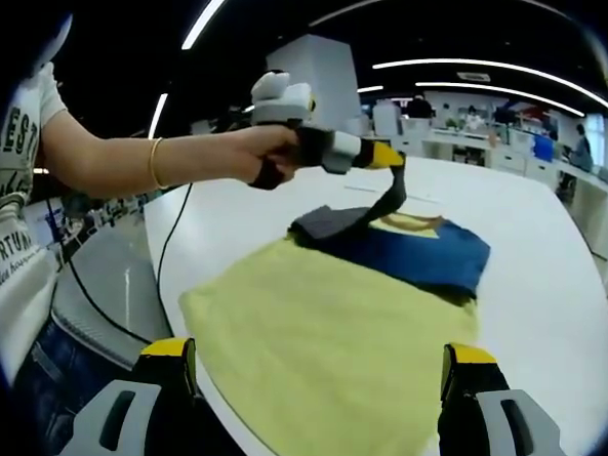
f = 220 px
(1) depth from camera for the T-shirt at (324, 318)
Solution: 22.9 centimeters.
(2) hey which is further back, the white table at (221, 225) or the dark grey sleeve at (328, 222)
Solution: The white table.
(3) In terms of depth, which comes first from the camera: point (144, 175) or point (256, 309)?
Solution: Point (144, 175).
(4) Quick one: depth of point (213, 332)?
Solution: 23.1 centimeters.
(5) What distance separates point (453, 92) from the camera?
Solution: 384.0 centimeters.
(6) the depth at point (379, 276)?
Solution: 27.4 centimeters.
